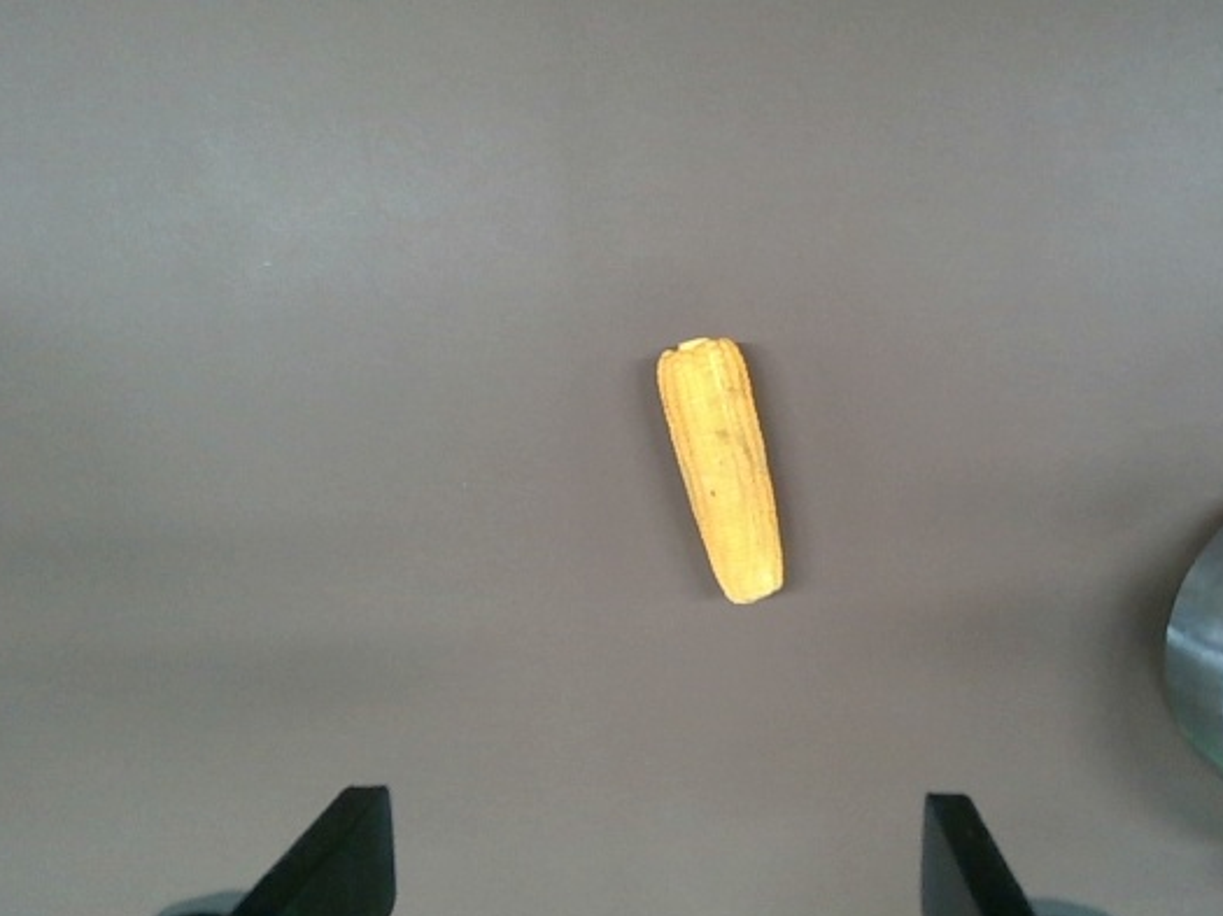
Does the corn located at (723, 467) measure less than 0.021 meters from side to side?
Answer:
No
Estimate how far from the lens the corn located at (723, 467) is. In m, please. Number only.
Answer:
0.512
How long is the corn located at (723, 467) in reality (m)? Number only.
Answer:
0.159
